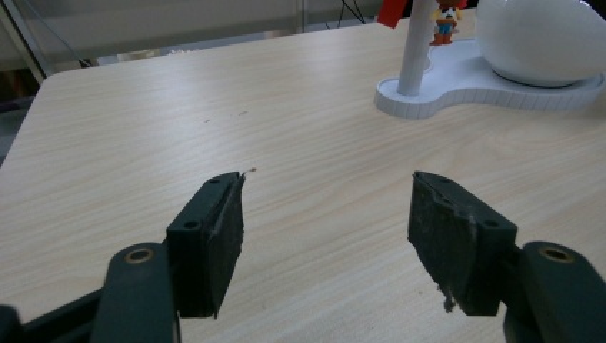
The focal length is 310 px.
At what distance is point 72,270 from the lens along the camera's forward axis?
15.5 cm

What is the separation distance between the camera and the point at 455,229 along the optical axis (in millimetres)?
76

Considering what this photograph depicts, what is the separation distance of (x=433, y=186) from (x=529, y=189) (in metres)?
0.160

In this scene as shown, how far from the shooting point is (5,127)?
1502 millimetres

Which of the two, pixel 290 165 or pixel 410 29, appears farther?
pixel 410 29

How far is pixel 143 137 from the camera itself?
0.816 ft

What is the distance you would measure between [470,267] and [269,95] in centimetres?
27.0

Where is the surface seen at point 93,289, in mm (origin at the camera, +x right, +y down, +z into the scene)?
(-101, 57, 148)

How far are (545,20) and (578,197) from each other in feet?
0.472

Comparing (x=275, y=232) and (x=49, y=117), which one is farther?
(x=49, y=117)

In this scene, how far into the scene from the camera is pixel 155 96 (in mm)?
306

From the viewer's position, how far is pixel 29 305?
142 millimetres

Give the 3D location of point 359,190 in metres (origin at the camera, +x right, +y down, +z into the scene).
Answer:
(0.037, 0.013, 0.204)

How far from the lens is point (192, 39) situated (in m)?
1.470

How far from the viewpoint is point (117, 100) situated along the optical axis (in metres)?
0.297

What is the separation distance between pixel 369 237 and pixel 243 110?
172mm
